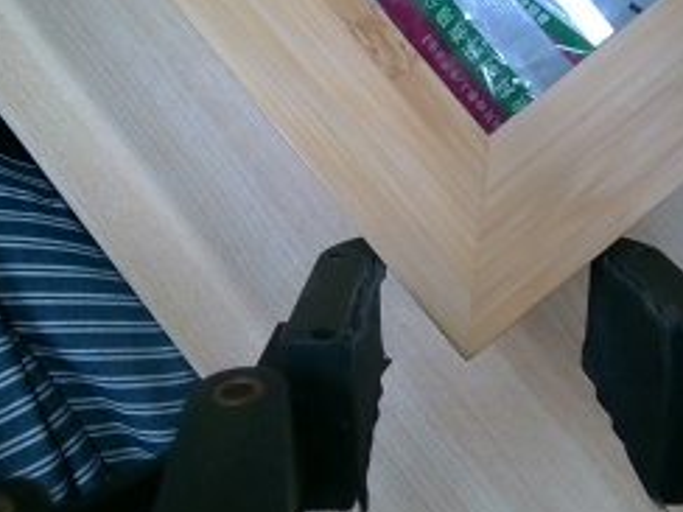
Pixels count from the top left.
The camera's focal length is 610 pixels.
Determine whether the spot at <186, 82> is located at a distance greater than 10cm from the camera.
yes

What is the distance between the camera and the spot at <34, 381> in cm? Answer in a sentence.
The spot at <34, 381> has a depth from the camera of 23.9cm.

I'd like the distance from the camera to the spot at <474, 57>. I need it in cm. Answer in a sentence.
The camera sees the spot at <474, 57> at a depth of 12.3cm.

Depth estimate for the spot at <454, 412>, please. I need it in cm. Answer in a sentence.
By my estimate, the spot at <454, 412> is 18.8cm from the camera.

Looking at this photo, what's the depth of the spot at <76, 267> in cm? Answer in a sentence.
The z-distance from the camera to the spot at <76, 267> is 25.5cm.

